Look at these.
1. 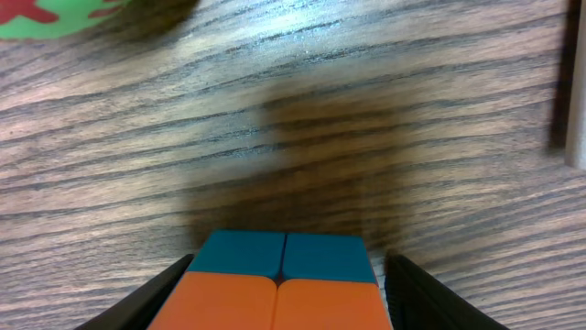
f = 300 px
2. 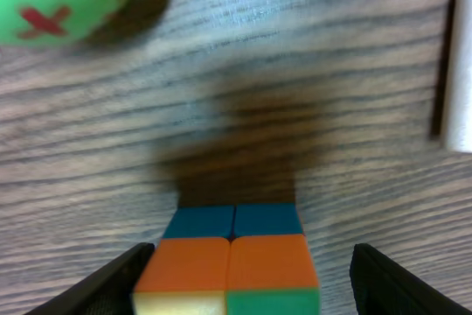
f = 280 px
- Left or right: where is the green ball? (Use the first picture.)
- left
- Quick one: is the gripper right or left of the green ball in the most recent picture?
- right
